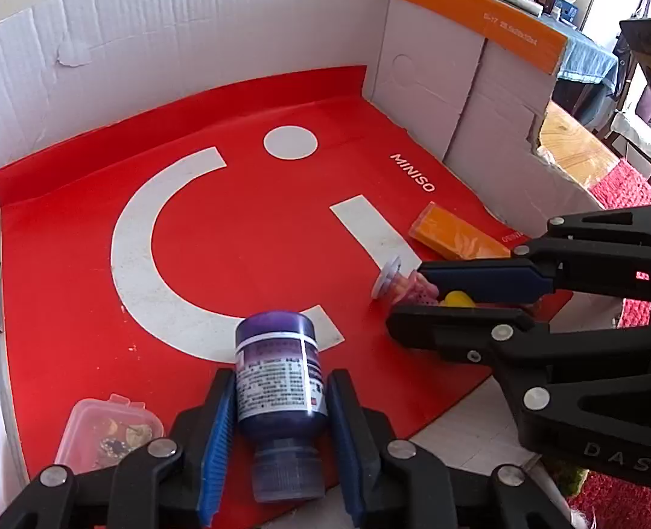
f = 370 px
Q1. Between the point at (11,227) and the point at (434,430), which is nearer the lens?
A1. Going with the point at (434,430).

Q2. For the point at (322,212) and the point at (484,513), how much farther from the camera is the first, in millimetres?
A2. Looks like 120mm.

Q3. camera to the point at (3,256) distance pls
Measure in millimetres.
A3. 137mm, roughly.

